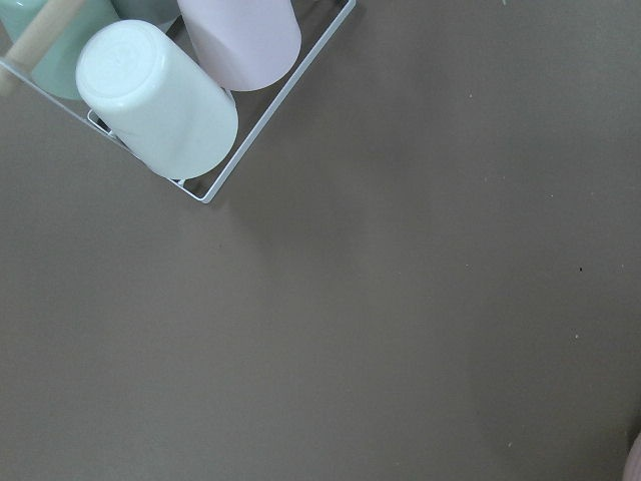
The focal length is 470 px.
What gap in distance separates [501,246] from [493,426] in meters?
0.145

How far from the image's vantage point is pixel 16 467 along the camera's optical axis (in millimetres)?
391

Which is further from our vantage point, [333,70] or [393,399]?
[333,70]

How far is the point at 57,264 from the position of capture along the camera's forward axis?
40.6cm

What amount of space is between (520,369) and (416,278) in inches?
4.31

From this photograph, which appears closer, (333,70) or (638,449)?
(638,449)

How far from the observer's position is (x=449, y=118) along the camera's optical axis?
399 mm

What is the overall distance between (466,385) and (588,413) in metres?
0.097

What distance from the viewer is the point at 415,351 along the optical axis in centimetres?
38.1

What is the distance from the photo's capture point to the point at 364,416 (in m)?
0.378

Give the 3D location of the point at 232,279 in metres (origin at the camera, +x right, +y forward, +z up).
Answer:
(-0.075, 0.396, -0.030)

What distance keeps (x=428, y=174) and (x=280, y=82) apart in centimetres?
15.2

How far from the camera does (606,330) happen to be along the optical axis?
0.373 m

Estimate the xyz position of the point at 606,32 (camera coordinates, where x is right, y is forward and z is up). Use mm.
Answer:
(245, 398, 181)

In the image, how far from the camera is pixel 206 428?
15.14 inches

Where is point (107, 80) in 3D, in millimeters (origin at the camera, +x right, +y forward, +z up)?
(-114, 249, 87)

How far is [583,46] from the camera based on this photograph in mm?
398

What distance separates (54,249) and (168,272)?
0.345ft

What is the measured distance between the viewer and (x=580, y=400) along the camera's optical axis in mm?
369

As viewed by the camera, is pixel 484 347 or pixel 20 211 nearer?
pixel 484 347

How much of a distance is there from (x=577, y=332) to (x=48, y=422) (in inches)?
17.51
